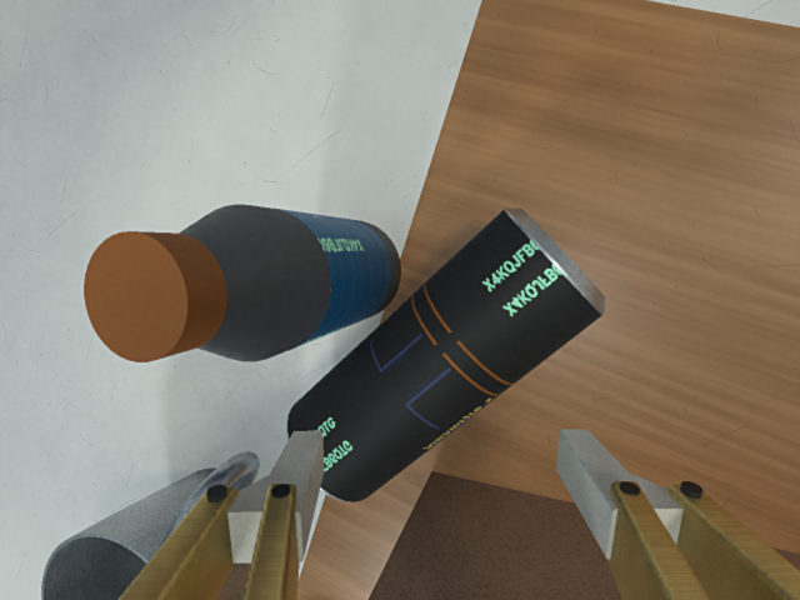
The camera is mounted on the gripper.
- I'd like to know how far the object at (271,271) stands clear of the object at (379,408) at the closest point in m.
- about 0.007 m
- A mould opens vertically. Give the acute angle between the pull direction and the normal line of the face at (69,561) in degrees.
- about 87°
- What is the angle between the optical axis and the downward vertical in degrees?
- about 19°
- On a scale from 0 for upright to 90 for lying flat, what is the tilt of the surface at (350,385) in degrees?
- about 56°
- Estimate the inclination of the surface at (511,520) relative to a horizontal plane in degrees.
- about 90°
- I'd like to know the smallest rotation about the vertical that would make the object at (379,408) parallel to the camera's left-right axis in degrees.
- about 43°
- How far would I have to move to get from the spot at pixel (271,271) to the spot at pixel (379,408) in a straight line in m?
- about 0.072 m
